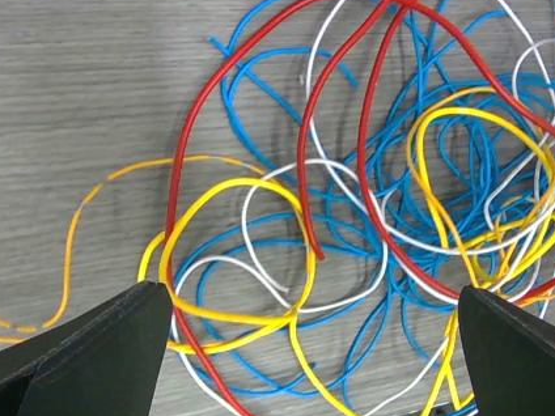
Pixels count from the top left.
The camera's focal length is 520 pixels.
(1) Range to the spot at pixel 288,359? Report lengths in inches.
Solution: 9.5 in
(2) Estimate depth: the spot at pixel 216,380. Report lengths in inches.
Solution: 8.7 in
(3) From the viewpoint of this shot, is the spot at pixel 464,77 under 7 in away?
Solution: No
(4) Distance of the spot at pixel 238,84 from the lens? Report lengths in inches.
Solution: 8.5 in
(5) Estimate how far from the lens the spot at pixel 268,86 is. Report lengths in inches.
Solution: 8.7 in
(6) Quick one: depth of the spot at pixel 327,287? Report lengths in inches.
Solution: 9.5 in
